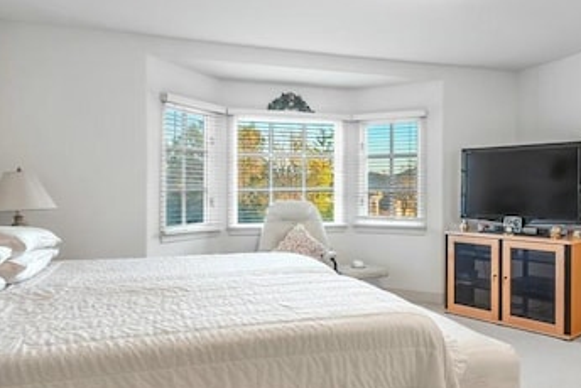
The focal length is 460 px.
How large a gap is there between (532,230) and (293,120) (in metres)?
2.69

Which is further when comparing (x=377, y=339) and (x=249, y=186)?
(x=249, y=186)

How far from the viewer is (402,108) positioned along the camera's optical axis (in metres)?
5.04

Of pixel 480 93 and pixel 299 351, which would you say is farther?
pixel 480 93

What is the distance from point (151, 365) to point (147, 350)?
0.05 m

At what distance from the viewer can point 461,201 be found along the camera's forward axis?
467cm

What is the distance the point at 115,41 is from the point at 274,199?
218 cm

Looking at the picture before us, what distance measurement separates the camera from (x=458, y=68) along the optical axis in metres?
4.84

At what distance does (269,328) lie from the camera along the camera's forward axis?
1.63 meters

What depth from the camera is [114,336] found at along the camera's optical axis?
5.15ft

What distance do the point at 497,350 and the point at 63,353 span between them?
1.86 m

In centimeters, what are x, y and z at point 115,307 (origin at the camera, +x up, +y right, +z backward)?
(-48, -72, -197)

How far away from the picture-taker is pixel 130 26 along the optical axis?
373 cm

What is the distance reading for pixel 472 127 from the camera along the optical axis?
4.87 metres

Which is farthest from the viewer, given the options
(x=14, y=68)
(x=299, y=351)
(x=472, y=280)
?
(x=472, y=280)

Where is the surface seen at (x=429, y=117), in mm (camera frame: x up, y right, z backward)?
(826, 1521, -4918)

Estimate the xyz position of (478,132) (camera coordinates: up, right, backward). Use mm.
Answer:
(665, 2057, -4894)

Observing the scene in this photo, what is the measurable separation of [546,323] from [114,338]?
12.0ft

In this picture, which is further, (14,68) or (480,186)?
(480,186)

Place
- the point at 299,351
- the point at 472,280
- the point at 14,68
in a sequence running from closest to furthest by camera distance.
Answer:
the point at 299,351 < the point at 14,68 < the point at 472,280

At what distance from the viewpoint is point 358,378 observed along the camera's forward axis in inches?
64.1

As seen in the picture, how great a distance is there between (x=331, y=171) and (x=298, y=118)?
27.8 inches

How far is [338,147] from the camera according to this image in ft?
17.4
